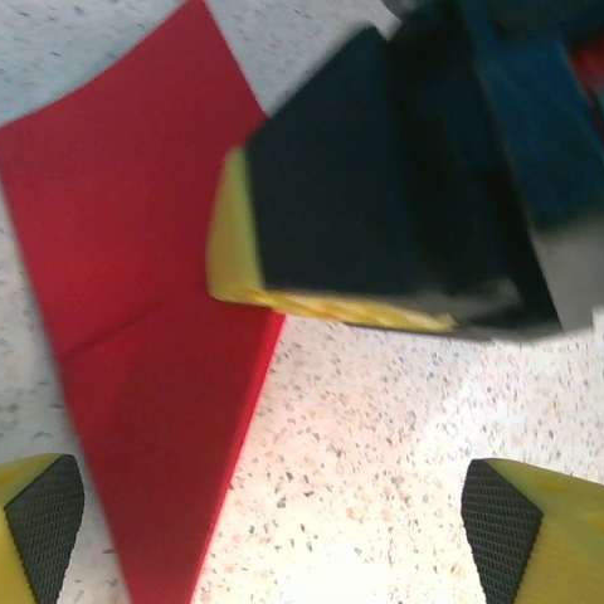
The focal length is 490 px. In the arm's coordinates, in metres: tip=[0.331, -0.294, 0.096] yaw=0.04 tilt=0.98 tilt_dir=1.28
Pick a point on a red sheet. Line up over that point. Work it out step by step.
Red sheet: at (110, 170)
Spot straight below the gripper: (177, 497)
Offset right in the image ≈ -0.035 m
Offset up in the image ≈ 0.111 m
Image right, in the arm's axes = (cos(yaw), sin(yaw)) = (cos(0.04), sin(0.04)) = (0.999, 0.040)
Image up, in the arm's axes = (-sin(yaw), cos(yaw)) = (-0.040, 0.999)
Move = offset right * image right + offset up * image up = -0.035 * (0.999, 0.040) + 0.111 * (-0.040, 0.999) = (-0.039, 0.109) m
Target = tip + move = (0.331, -0.294) + (-0.039, 0.109) = (0.292, -0.185) m
Distance to move = sqrt((-0.039)^2 + 0.109^2) = 0.116 m
Lined up before the move (within 0.02 m)? 0.116 >= 0.02, so no
